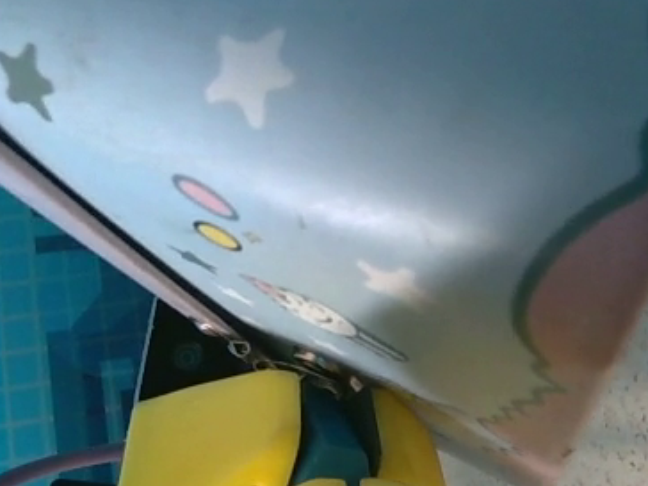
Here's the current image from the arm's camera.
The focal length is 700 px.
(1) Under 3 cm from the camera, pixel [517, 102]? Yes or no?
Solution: No.
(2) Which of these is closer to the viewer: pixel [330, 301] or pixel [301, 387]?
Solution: Pixel [330, 301] sits closer.
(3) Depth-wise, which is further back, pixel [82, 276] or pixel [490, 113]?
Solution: It's pixel [82, 276].
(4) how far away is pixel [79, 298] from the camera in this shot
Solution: I'd estimate 77.6 cm.
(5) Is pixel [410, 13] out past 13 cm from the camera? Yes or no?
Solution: No.
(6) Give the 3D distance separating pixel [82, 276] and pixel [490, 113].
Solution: Around 78.4 cm, point to point.
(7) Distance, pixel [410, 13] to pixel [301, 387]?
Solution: 6.8 cm or so.
